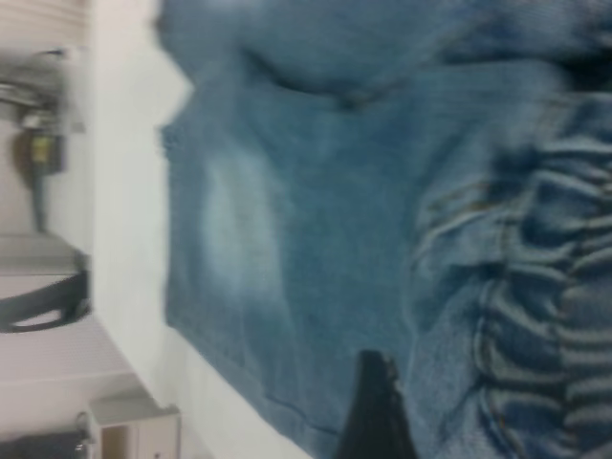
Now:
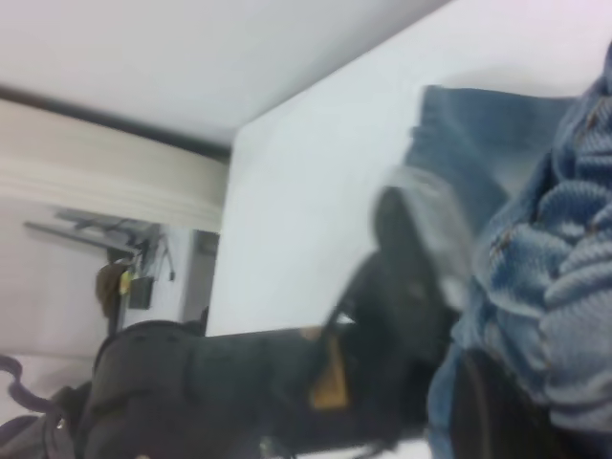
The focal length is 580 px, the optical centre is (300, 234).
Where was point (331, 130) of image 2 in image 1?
out of view
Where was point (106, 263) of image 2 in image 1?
[16, 128]
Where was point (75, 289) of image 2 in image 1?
out of view
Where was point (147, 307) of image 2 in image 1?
[63, 169]
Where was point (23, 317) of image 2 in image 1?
out of view
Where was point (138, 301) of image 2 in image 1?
[53, 165]
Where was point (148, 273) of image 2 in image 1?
[56, 132]
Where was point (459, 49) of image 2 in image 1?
out of view
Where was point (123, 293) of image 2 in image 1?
[39, 160]
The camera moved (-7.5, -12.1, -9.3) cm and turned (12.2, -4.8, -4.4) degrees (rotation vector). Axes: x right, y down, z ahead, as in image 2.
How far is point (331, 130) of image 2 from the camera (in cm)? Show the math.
Match in image 1: out of view, so can't triangulate
Estimated depth: about 66.8 cm
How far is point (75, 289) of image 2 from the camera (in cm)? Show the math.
Match in image 1: out of view, so can't triangulate
Estimated depth: about 283.2 cm
